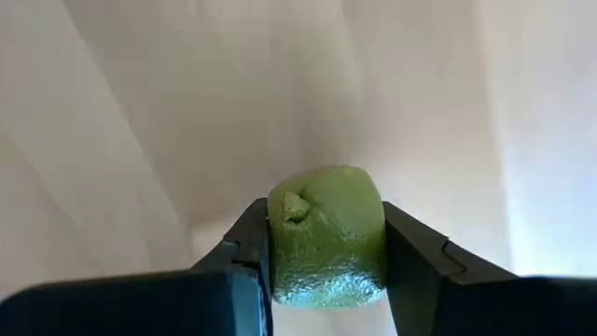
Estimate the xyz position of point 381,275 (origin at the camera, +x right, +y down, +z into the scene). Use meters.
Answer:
(0.024, 0.031, 0.085)

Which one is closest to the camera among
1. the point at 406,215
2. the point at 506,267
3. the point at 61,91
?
the point at 406,215

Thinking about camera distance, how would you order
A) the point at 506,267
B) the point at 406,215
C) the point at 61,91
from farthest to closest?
the point at 506,267, the point at 61,91, the point at 406,215

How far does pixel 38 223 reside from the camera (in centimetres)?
13.0

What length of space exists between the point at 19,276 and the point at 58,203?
0.143 feet

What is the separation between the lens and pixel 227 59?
0.373ft

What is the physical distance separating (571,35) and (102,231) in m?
0.208

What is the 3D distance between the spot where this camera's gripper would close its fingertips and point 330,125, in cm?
3.8

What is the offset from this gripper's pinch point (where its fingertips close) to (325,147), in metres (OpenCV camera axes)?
(0.001, -0.027, 0.016)

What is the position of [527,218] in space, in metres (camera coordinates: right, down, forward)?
(0.106, 0.024, 0.139)

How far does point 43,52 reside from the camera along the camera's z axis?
0.111 metres

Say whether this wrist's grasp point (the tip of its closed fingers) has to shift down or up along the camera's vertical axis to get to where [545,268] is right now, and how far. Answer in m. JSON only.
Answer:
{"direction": "down", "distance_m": 0.031}

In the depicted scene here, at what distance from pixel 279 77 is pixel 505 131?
97 millimetres

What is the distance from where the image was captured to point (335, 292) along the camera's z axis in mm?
83

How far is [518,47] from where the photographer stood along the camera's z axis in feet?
0.382

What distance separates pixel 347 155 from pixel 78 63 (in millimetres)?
109

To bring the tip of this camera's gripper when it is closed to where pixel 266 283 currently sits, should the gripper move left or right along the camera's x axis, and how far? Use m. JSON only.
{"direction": "left", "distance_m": 0.018}

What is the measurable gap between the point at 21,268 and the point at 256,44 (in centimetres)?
14.5

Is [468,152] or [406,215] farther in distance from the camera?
[468,152]

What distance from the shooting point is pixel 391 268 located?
0.279ft

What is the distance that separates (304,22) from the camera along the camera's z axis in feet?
0.365

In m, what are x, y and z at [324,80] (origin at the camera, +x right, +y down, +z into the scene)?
(0.010, -0.034, 0.117)

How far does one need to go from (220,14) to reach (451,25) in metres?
0.086

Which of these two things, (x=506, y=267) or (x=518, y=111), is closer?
(x=518, y=111)

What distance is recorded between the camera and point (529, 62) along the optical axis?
0.388ft

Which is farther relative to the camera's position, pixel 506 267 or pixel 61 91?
pixel 506 267

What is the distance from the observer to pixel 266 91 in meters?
0.118
